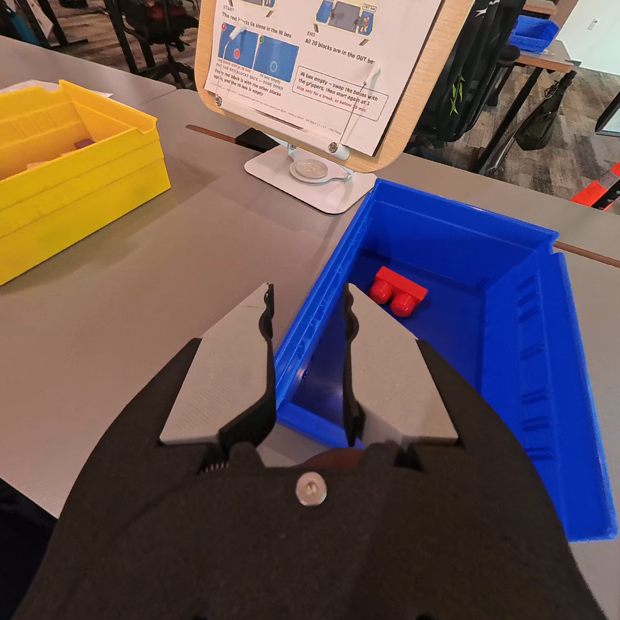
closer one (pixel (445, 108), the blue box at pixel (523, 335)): The blue box at pixel (523, 335)
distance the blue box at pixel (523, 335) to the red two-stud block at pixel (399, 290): 0.13 metres
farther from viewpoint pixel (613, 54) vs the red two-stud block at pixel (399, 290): Pixel (613, 54)
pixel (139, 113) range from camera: 0.37 metres
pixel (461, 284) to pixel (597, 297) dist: 0.20 metres
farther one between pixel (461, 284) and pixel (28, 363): Pixel (461, 284)
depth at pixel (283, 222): 0.42 metres
